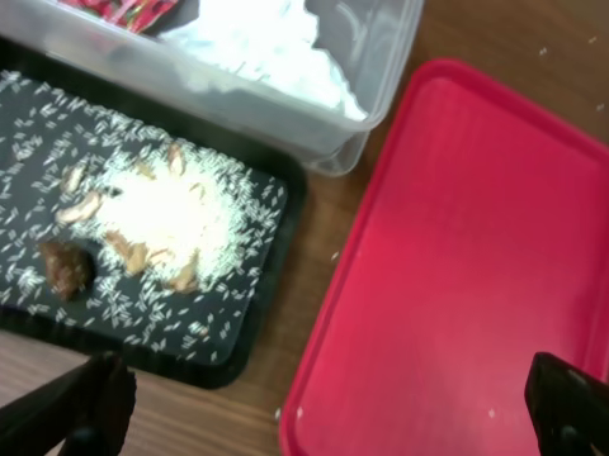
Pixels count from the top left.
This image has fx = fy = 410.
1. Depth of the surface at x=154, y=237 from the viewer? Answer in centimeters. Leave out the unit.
33.3
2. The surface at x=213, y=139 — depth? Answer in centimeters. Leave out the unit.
34.3
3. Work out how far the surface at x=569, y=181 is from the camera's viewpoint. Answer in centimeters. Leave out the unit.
42.8
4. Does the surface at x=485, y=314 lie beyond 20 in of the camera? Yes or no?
No.
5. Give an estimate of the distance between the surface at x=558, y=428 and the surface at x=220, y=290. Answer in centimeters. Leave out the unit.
28.7
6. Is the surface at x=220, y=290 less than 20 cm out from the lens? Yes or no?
No.
